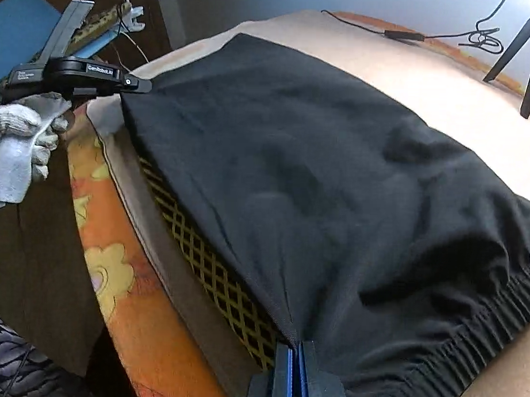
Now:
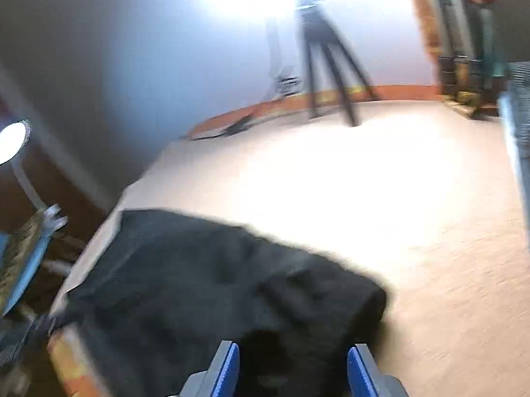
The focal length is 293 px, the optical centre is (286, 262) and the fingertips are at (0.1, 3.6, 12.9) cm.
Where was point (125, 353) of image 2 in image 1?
[204, 169]
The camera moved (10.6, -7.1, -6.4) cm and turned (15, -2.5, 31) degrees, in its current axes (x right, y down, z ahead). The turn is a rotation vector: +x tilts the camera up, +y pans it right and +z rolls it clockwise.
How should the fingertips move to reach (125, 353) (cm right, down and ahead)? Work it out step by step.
Same point in image 1: (204, 169)
Lens distortion: too large to triangulate
Depth ~ 26.5 cm
Right of the camera ~ -16.9 cm
Down from the camera ~ 9.5 cm
From the fingertips = (right, down, depth) - fingertips = (-16.9, 9.5, 26.5) - (0.1, 3.6, 12.9) = (-17.0, 5.9, 13.6) cm
Between the fingers? no
